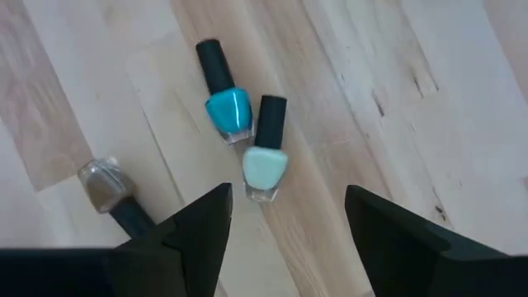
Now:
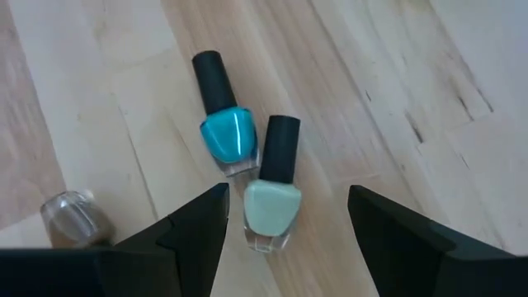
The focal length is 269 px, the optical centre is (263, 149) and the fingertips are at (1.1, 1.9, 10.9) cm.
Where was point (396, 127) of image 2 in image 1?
[363, 103]
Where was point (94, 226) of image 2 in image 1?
[122, 186]
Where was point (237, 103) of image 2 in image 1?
[234, 84]
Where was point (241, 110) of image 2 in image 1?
[239, 91]
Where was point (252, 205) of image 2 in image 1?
[249, 167]
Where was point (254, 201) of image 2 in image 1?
[251, 163]
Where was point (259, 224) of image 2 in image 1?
[255, 181]
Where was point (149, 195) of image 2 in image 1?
[164, 160]
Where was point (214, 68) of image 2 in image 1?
[214, 55]
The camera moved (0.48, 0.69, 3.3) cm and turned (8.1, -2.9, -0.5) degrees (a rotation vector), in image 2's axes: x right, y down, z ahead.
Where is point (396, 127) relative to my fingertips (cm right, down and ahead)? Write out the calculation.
In image 1: (363, 103)
Lens distortion: small
Corrected for the turn = (363, 103) rotated by (-8.1, 2.9, 0.5) degrees = (378, 142)
Parallax in x = 378 - 396 = -18 px
Pixels from centre = 378 - 263 = 115 px
Depth = (focal length × move right - pixels from centre × move ahead) / parallax = (269 × 0.48 - 115 × 3.3) / (-18) = (129.12 - 379.5) / (-18) = -250.38 / (-18) = 13.9 cm
Right of the camera = (x - centre x) × depth / focal length = (396 - 263) × 13.9 / 269 = 6.9 cm
Down from the camera = (y - centre y) × depth / focal length = (127 - 149) × 13.9 / 269 = -1.1 cm
Offset = (right, down, depth) - fingertips = (6.9, -1.1, 13.9) - (1.1, 1.9, 10.9) = (5.8, -3.0, 3.0) cm
Would the fingertips close on that exact spot? no
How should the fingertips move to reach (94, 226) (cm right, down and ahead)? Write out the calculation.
In image 1: (122, 186)
Lens distortion: small
Corrected for the turn = (122, 186) rotated by (-8.1, 2.9, 0.5) degrees = (135, 223)
Parallax in x = 135 - 94 = 41 px
Pixels from centre = 135 - 263 = -128 px
Depth = (focal length × move right - pixels from centre × move ahead) / parallax = (269 × 0.48 - (-128) × 3.3) / 41 = (129.12 - (-422.4)) / 41 = 551.52 / 41 = 13.5 cm
Right of the camera = (x - centre x) × depth / focal length = (94 - 263) × 13.5 / 269 = -8.5 cm
Down from the camera = (y - centre y) × depth / focal length = (226 - 149) × 13.5 / 269 = 3.9 cm
Offset = (right, down, depth) - fingertips = (-8.5, 3.9, 13.5) - (1.1, 1.9, 10.9) = (-9.6, 2.0, 2.6) cm
Would the fingertips close on that exact spot? no
